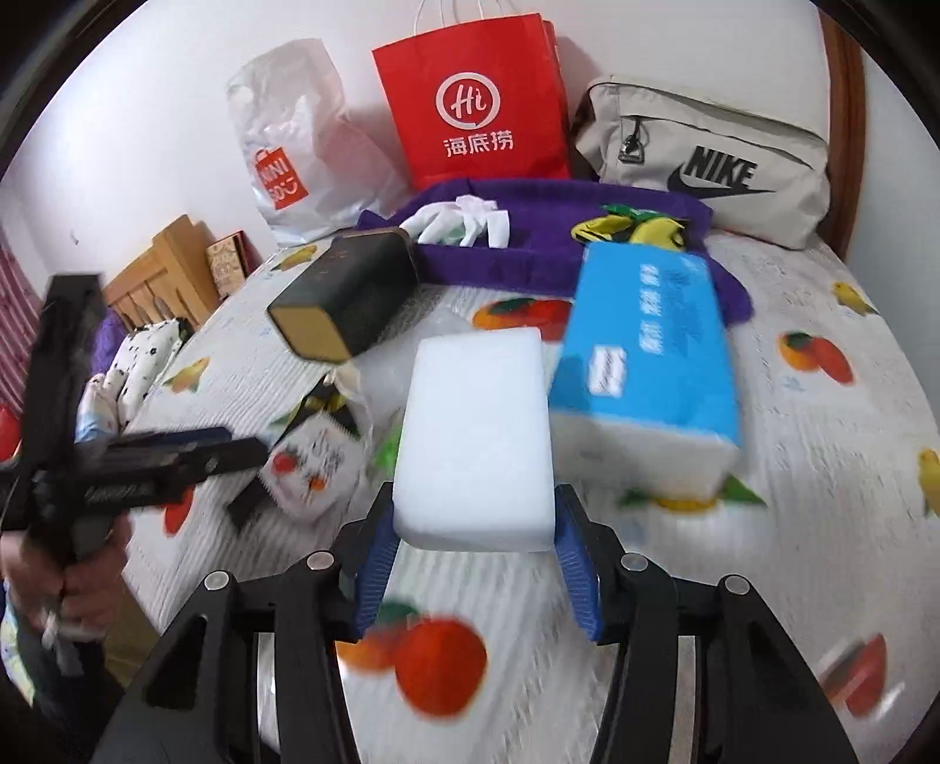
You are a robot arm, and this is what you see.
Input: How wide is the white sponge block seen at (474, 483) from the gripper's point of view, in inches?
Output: 1.9
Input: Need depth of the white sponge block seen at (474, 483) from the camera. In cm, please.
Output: 10.3
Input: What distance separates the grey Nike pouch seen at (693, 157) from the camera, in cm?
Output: 28.8
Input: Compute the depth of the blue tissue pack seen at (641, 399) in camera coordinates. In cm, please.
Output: 13.7
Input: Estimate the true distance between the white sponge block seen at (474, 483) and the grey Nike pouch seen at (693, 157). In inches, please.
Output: 16.9
